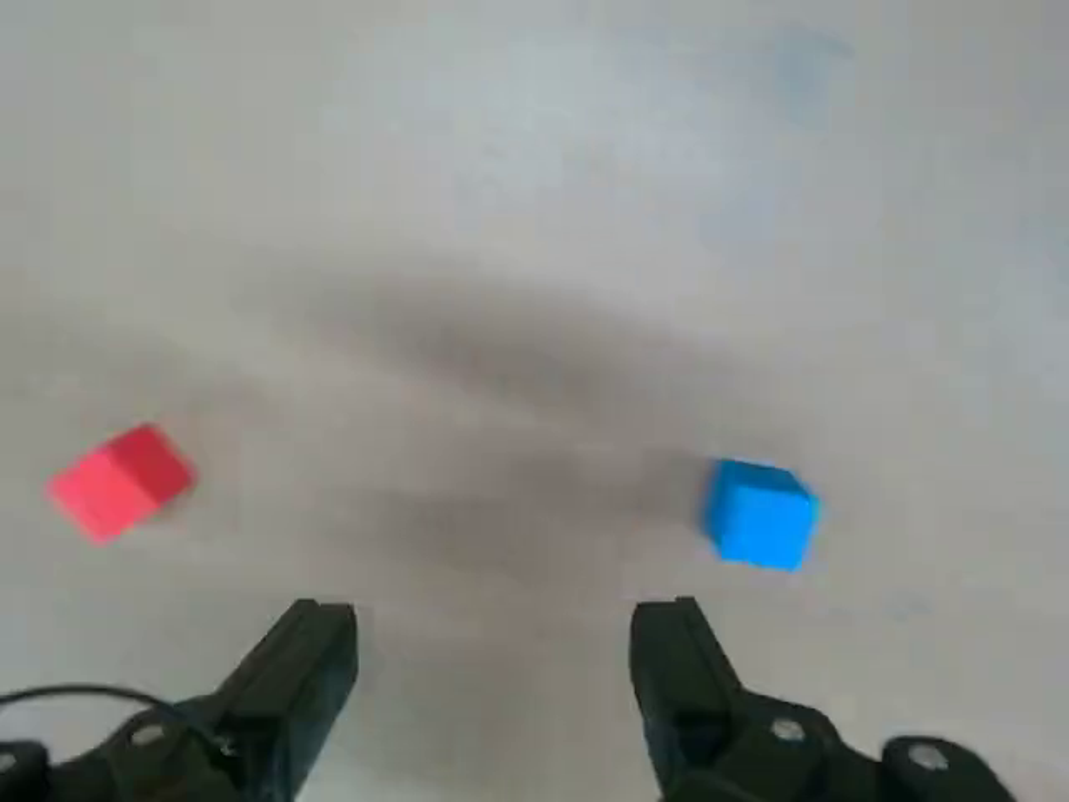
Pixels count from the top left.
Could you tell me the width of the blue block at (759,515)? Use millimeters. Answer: About 54 mm across.
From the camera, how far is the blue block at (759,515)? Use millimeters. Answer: The blue block at (759,515) sits about 276 mm away.
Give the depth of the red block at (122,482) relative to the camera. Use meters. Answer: Its depth is about 0.270 m.
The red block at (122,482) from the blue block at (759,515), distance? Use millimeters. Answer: About 270 mm.
